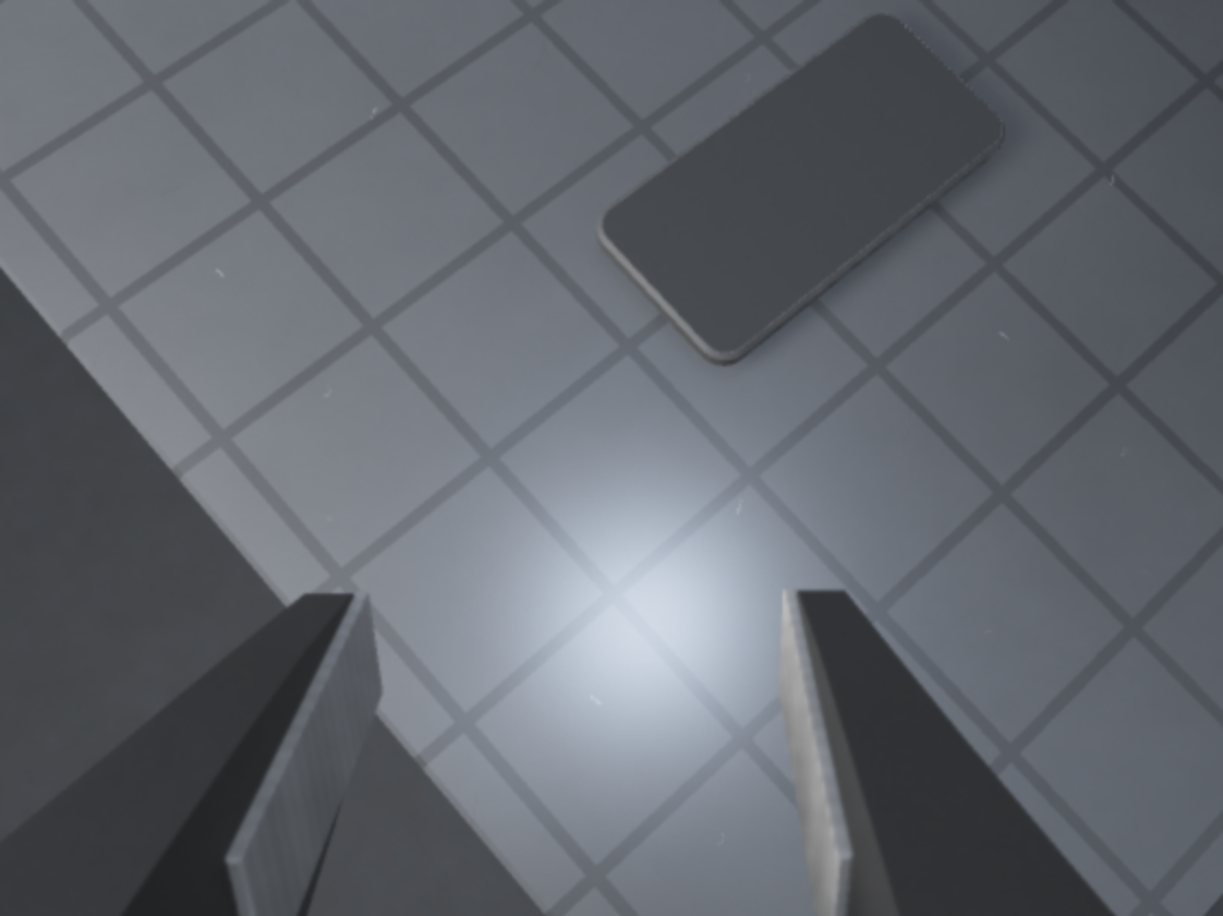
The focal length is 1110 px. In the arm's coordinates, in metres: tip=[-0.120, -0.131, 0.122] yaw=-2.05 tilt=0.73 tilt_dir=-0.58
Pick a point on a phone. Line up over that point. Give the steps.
Phone: pixel (798, 188)
Spot straight below the gripper: (575, 752)
Error right in the picture ≈ 0.074 m
Error up in the picture ≈ 0.187 m
Picture right, in the arm's axes = (cos(yaw), sin(yaw)) = (cos(-2.05), sin(-2.05)) = (-0.461, -0.887)
Picture up, in the arm's axes = (-sin(yaw), cos(yaw)) = (0.887, -0.461)
Move = error right × picture right + error up × picture up = 0.074 × (-0.461, -0.887) + 0.187 × (0.887, -0.461) = (0.132, -0.152) m
Goal = tip + move = (-0.120, -0.131) + (0.132, -0.152) = (0.012, -0.283) m
Length of the move = √(0.132² + (-0.152)²) = 0.201 m
Lined up to begin with (within 0.02 m)? 0.201 ≥ 0.02, so no
